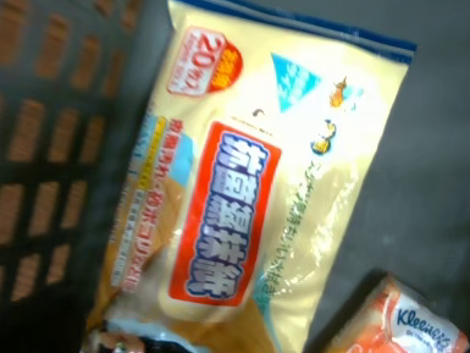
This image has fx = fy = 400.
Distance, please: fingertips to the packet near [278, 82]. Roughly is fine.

About 0.14 m.

